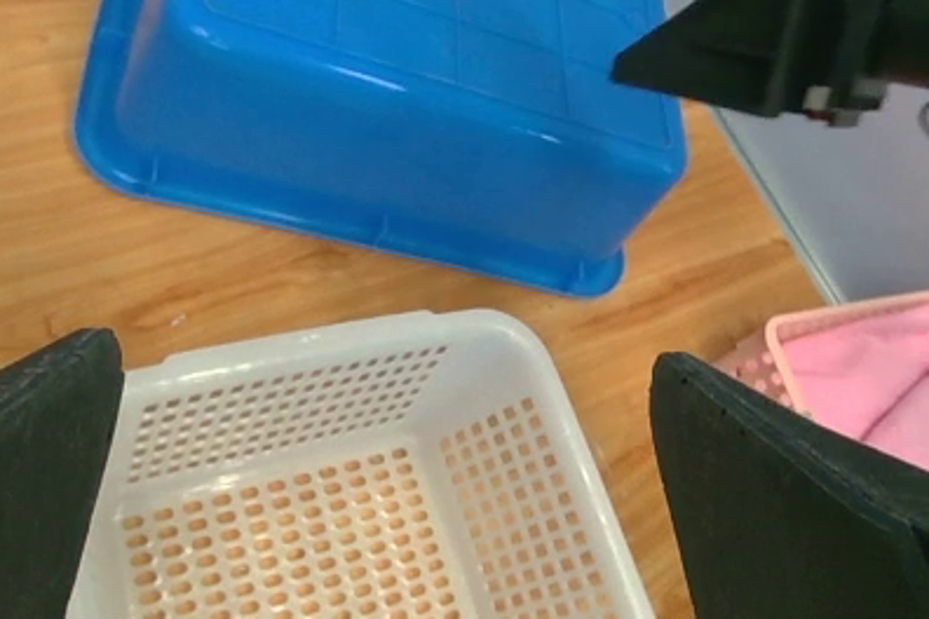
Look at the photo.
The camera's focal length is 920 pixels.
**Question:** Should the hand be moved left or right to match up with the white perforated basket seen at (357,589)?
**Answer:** left

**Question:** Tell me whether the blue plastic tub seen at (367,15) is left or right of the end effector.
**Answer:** left

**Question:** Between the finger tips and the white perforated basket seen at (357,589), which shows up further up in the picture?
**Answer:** the finger tips

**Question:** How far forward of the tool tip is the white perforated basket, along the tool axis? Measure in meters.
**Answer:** 0.097

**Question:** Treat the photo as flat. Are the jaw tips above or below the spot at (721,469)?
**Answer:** above

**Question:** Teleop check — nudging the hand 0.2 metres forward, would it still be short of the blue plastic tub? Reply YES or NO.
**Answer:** YES

